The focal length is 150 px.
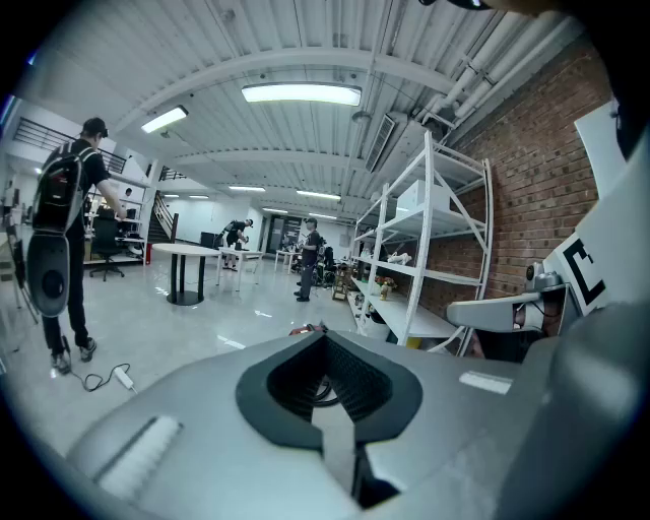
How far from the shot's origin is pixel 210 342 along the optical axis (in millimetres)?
1150

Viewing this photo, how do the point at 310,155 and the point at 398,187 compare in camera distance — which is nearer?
the point at 398,187

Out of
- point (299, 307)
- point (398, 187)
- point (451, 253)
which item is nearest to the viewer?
point (451, 253)

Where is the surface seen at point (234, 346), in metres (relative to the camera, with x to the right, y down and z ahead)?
(-0.853, 0.847, 1.210)

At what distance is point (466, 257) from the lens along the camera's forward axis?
108.6cm

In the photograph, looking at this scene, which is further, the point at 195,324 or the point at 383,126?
the point at 383,126

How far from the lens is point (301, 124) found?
1.935m

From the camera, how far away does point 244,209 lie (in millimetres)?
5019

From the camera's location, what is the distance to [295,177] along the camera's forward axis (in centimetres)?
392.5

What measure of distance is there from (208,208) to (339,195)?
4945 mm

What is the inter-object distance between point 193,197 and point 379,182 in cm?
680.8

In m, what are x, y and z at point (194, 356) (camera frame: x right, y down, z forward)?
(-1.072, 0.824, 0.906)

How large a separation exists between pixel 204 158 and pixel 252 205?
2483 mm

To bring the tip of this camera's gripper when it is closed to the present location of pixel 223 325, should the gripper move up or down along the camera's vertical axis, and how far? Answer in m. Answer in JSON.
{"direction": "down", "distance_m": 0.730}

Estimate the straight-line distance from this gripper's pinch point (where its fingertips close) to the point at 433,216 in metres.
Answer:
1.231

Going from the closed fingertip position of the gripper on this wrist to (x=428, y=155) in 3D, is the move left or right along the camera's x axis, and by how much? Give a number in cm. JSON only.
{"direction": "right", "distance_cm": 68.1}

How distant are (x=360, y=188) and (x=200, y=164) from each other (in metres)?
4.483

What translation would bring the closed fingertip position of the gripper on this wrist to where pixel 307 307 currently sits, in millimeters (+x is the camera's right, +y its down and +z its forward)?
(-312, 828, 2521)

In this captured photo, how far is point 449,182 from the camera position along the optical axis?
3.562 ft

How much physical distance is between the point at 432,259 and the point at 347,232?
4.121 metres

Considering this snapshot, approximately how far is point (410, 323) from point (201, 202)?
7.193 metres

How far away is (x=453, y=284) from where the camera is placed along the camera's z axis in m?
1.209

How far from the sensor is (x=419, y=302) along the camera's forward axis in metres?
1.671

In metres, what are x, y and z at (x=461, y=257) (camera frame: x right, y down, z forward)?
(1.273, 0.000, 1.149)

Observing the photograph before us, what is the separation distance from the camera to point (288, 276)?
4.794m

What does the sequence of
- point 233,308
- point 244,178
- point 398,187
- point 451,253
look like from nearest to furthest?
point 451,253
point 398,187
point 233,308
point 244,178

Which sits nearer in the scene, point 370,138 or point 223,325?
point 223,325
